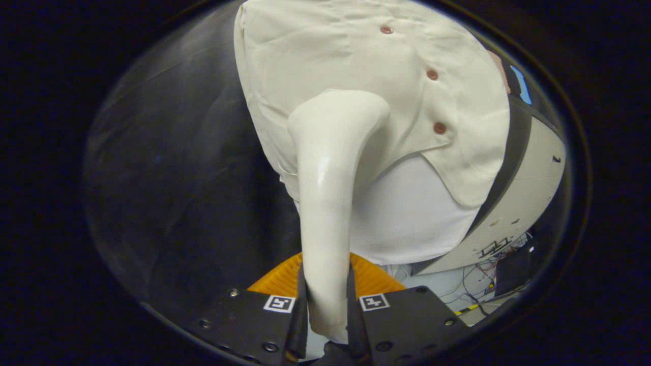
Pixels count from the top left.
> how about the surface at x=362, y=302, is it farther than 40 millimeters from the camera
yes
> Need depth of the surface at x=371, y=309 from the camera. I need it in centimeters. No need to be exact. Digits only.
6
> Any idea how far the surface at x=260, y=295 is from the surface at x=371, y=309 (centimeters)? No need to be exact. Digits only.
6
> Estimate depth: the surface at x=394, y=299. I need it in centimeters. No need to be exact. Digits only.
6
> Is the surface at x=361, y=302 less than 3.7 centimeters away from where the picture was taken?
no
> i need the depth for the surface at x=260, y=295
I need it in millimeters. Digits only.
65
